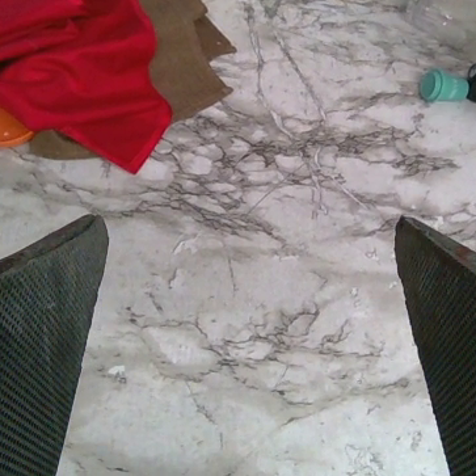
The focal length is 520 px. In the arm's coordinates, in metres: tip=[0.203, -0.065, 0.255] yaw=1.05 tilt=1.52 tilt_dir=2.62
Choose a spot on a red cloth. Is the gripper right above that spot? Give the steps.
Red cloth: at (58, 24)
Spot straight below the gripper: (206, 411)
Offset right in the image ≈ -0.161 m
Offset up in the image ≈ 0.324 m
Image right, in the arm's axes = (cos(yaw), sin(yaw)) = (cos(1.05), sin(1.05)) = (0.498, 0.867)
Image up, in the arm's axes = (-sin(yaw), cos(yaw)) = (-0.867, 0.498)
Move = offset right · image right + offset up · image up = -0.161 · (0.498, 0.867) + 0.324 · (-0.867, 0.498) = (-0.361, 0.022) m
New position = tip + move = (0.203, -0.065) + (-0.361, 0.022) = (-0.158, -0.043) m
Length of the move = √((-0.361)² + 0.022²) = 0.362 m
Lined up (within 0.02 m)? 0.362 ≥ 0.02, so no
